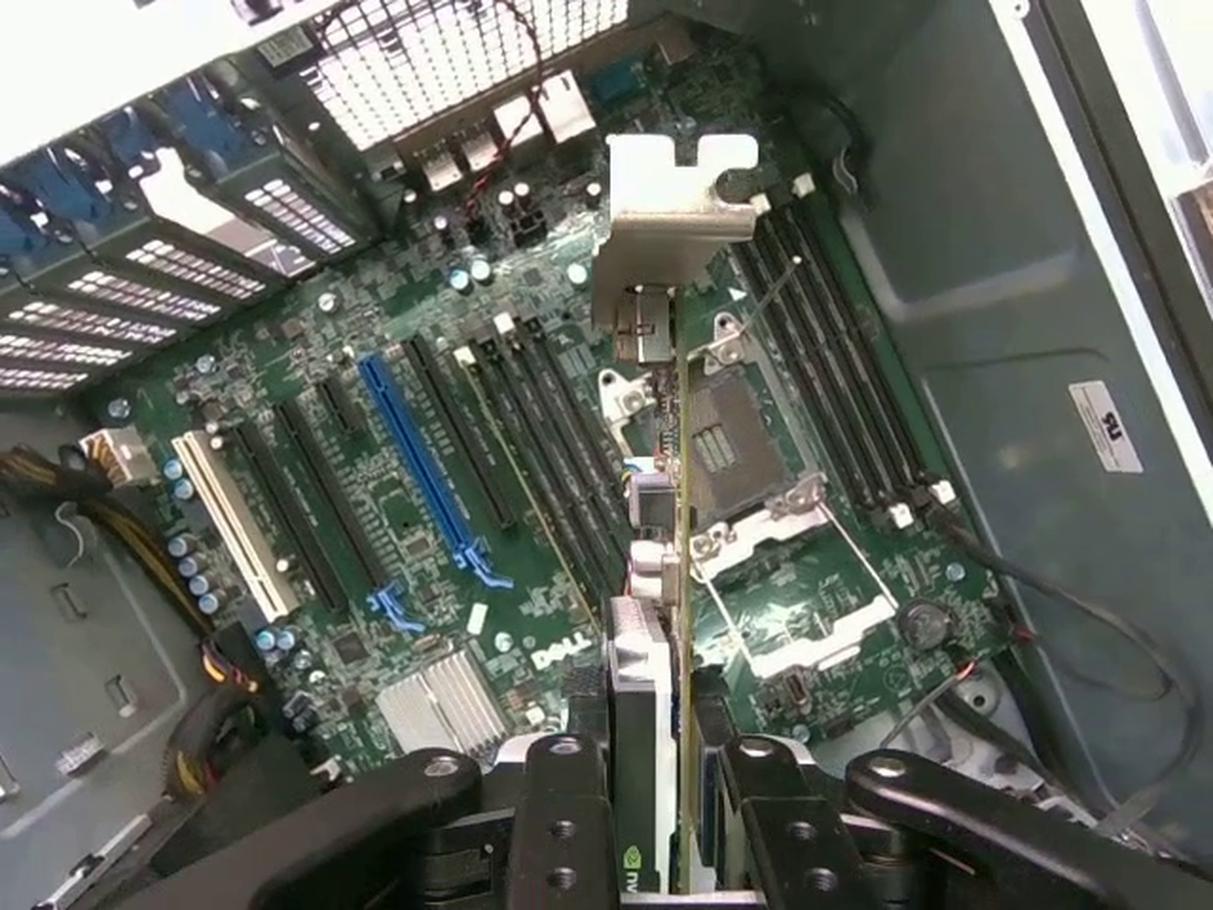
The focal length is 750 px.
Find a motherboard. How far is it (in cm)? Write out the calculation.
Location: (398, 450)
Endpoints: (261, 655), (880, 317)
Apparent size = √((880 - 261)² + (655 - 317)²) = 705 px
Physical size ≈ 31.2 cm
Distance = focal length · physical size / apparent size = 750 · 31.2 / 705 = 33.2 cm
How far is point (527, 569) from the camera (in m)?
0.331
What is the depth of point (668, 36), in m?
0.294
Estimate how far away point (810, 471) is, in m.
0.332
